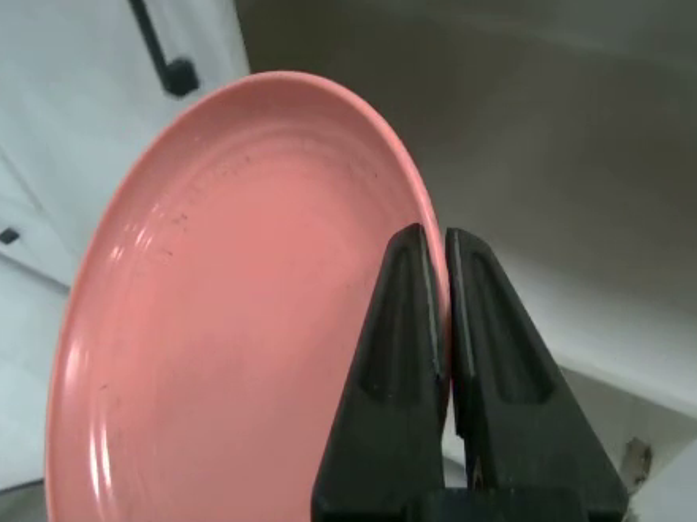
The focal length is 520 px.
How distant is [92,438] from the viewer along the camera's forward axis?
0.209m

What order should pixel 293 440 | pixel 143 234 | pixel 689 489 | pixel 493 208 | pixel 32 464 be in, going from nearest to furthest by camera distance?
pixel 293 440, pixel 143 234, pixel 689 489, pixel 493 208, pixel 32 464

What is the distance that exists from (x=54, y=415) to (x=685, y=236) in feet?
1.755

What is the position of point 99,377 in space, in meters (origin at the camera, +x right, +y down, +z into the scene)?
(-0.098, 0.046, 0.217)

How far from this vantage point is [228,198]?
0.200m

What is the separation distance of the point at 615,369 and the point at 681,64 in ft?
1.590

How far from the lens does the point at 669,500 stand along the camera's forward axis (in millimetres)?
394

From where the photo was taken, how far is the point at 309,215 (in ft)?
0.574

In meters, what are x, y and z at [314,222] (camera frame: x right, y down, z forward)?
(-0.011, -0.013, 0.173)

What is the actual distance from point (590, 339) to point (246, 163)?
1.117 ft

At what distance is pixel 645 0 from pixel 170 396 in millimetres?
719

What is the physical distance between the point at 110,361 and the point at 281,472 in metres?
0.097

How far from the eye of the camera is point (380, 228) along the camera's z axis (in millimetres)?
152

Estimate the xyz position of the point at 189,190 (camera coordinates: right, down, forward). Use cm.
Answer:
(-6.2, -2.8, 21.2)

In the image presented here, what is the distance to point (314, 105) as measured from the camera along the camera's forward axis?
16.9 centimetres

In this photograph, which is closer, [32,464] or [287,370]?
[287,370]

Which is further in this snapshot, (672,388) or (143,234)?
(672,388)

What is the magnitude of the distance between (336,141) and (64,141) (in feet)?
1.256

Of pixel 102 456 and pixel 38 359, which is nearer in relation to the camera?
pixel 102 456

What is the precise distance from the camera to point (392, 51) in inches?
29.89

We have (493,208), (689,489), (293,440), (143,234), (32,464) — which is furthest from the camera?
(32,464)

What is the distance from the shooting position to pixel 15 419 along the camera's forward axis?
0.874 metres

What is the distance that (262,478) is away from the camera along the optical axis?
16.5 centimetres
